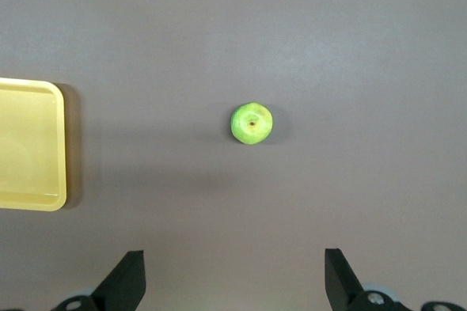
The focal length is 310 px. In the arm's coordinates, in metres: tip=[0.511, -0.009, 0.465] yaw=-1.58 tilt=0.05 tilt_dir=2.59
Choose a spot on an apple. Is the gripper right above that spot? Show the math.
Apple: at (252, 119)
Going straight down, the gripper lands at: (253, 140)
Gap right in the picture ~ -0.001 m
Gap up in the picture ~ 0.039 m
Picture right, in the arm's axes = (cos(yaw), sin(yaw)) = (cos(-1.58), sin(-1.58)) = (-0.009, -1.000)
Picture up, in the arm's axes = (-sin(yaw), cos(yaw)) = (1.000, -0.009)
Move = gap right * picture right + gap up * picture up = -0.001 * (-0.009, -1.000) + 0.039 * (1.000, -0.009) = (0.039, 0.001) m
Goal = tip + move = (0.511, -0.009) + (0.039, 0.001) = (0.550, -0.008) m
Length of the move = sqrt(0.039**2 + 0.001**2) = 0.039 m
Lined up (within 0.02 m)? 0.039 >= 0.02, so no
